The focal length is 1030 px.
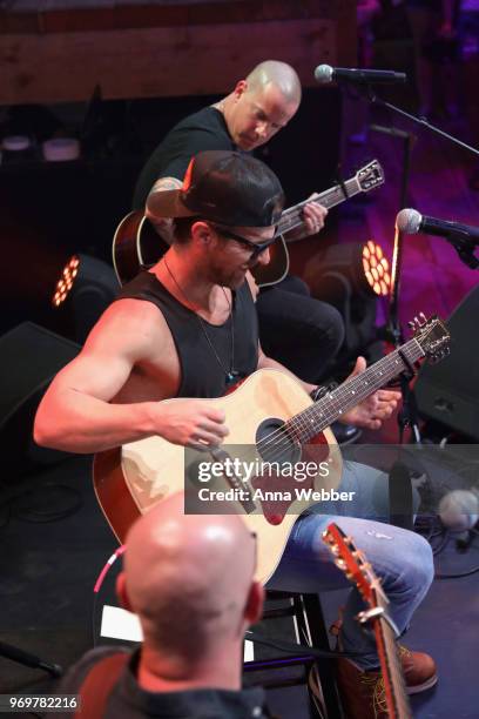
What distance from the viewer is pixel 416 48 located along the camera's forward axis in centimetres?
859

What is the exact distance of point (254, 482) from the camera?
2.98 meters

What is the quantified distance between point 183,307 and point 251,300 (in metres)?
0.40

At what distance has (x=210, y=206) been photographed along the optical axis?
2.91 meters

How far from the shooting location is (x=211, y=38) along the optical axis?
6336 millimetres

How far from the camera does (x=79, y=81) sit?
6.28m

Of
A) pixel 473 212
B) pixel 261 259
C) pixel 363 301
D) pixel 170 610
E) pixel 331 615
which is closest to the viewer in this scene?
pixel 170 610

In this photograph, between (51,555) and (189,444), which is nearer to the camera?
(189,444)

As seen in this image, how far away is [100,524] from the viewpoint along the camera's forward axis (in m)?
4.50

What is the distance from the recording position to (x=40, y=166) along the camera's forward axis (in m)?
5.74

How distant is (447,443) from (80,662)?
3.13 metres

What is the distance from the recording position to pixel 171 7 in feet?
20.7

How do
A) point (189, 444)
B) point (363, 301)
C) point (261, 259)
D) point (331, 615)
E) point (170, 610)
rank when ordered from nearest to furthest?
point (170, 610) → point (189, 444) → point (261, 259) → point (331, 615) → point (363, 301)

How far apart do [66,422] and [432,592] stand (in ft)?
6.04

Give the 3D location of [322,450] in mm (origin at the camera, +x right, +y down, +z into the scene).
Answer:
(258, 283, 3207)

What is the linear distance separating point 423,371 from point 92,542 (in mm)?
1716

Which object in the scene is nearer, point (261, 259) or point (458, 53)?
point (261, 259)

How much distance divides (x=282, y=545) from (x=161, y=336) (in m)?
0.70

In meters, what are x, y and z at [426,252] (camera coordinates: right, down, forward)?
(1.27, -0.73, 6.99)

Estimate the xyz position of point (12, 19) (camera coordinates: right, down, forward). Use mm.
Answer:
(-1375, -2057, 6234)

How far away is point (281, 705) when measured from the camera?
11.1 ft

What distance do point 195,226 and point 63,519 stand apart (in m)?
2.02

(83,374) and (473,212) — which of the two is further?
(473,212)
